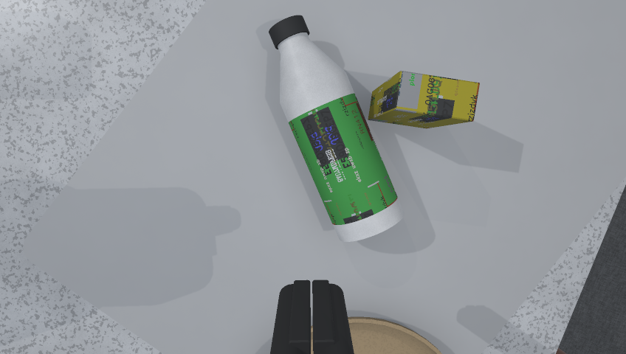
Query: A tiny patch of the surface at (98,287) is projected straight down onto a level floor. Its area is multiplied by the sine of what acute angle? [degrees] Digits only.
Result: 90
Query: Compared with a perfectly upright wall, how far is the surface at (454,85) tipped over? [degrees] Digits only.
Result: 90
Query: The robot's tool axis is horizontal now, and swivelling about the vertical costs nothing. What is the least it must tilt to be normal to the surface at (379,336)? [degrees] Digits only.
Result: 88
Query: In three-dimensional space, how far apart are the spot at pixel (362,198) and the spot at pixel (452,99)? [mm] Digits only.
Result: 93
